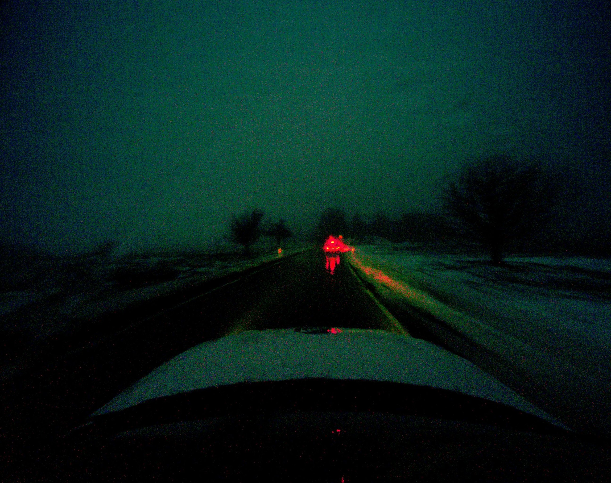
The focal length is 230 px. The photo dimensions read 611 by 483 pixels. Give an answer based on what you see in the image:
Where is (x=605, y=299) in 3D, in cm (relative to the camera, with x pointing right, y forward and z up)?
(730, 565, -144)

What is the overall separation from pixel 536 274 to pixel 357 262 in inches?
335

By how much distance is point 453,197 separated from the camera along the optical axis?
41.9 feet

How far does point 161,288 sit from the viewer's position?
7.54 metres

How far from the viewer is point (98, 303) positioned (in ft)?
20.0

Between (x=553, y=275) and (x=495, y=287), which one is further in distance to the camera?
(x=553, y=275)

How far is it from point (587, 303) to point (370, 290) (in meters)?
5.08

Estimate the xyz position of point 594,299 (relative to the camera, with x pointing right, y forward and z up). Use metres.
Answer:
(7.14, 5.75, -1.47)

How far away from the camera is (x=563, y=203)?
10158 millimetres

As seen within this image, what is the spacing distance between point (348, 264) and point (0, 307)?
14.2 metres

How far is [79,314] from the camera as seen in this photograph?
204 inches

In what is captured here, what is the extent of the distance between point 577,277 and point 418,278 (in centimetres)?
607

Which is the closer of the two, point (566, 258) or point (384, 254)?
point (566, 258)

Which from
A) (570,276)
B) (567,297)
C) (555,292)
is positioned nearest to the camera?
(567,297)

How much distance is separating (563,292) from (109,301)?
12496 mm

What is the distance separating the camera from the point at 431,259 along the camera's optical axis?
17501mm

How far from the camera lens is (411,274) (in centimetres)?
979

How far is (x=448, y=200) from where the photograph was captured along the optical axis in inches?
487

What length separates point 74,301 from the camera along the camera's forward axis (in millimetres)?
6788

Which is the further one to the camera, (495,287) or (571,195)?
(571,195)

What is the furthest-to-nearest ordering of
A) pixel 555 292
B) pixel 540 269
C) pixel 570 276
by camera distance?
1. pixel 540 269
2. pixel 570 276
3. pixel 555 292

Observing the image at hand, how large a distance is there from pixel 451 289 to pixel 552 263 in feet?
32.5

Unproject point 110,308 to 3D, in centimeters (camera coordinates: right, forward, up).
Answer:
(-445, 509, -150)
